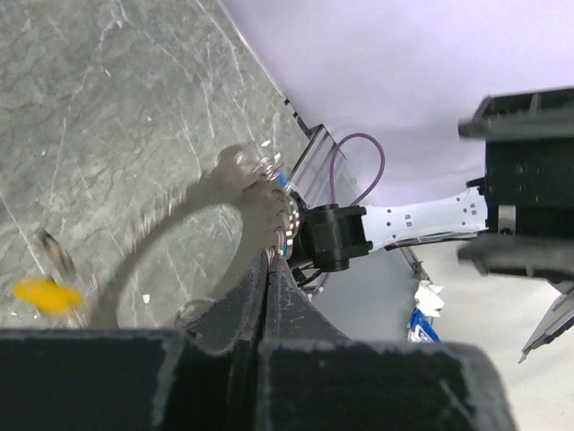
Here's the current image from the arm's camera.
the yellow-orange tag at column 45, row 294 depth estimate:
36 cm.
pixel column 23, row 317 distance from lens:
34 cm.
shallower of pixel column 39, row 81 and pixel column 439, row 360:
Pixel column 439, row 360.
